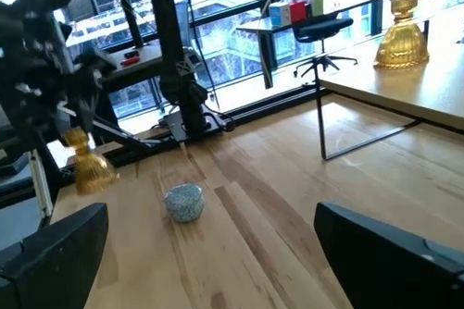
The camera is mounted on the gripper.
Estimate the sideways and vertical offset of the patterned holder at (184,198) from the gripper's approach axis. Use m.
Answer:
Move 0.019 meters left and 0.162 meters down.
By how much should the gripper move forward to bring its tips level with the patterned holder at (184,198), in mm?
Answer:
The patterned holder at (184,198): 328 millimeters.
